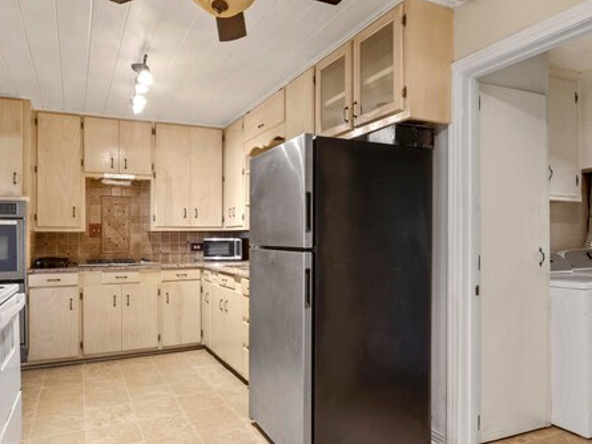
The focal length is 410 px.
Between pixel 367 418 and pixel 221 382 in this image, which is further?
pixel 221 382

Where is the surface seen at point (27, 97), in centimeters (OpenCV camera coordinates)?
(-242, -112, 354)

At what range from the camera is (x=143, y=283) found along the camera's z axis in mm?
4056

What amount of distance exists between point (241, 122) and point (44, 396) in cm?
298

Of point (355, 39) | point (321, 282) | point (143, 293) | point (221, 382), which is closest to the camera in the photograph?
point (321, 282)

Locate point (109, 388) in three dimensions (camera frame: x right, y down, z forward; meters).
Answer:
(-1.48, 1.32, 3.17)

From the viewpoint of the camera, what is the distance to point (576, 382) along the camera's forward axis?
2616 mm

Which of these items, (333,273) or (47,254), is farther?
(47,254)

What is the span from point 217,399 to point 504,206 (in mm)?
2333

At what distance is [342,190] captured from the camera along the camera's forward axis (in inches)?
84.8

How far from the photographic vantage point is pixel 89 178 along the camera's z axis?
4335 mm

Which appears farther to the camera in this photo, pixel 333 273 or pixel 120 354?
pixel 120 354

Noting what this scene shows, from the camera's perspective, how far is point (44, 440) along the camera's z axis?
7.62 ft

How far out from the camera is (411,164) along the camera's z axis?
7.63 feet

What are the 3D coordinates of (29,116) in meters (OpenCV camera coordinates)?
(-2.46, -0.98, 3.64)

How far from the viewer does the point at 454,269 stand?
233 centimetres

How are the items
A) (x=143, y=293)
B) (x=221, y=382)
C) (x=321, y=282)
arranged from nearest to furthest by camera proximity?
(x=321, y=282) < (x=221, y=382) < (x=143, y=293)

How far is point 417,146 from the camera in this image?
2.34 metres

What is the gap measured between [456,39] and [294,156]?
1.10 meters

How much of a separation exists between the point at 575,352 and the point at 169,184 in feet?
12.4

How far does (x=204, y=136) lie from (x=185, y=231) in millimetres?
1149

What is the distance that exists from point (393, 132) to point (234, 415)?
2075 millimetres

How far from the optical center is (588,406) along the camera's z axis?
8.46 feet
